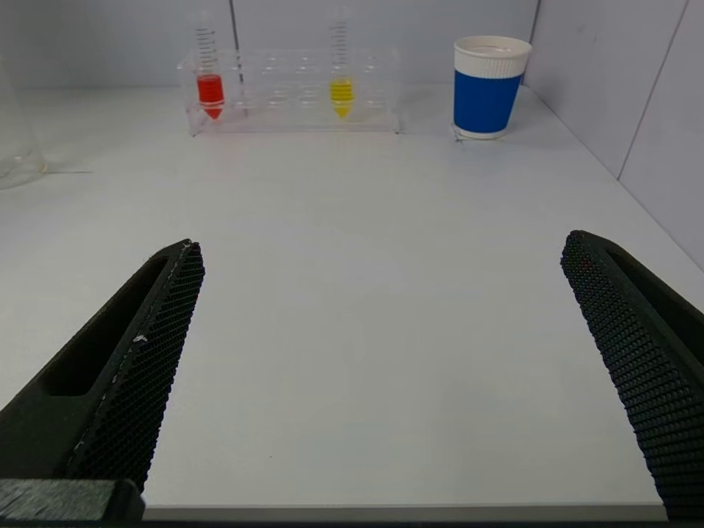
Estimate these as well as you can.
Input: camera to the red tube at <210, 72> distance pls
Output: 51.4 cm
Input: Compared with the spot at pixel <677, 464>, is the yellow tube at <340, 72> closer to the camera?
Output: no
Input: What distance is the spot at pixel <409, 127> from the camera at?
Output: 55.0 cm
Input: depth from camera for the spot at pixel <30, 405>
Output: 7.4 cm
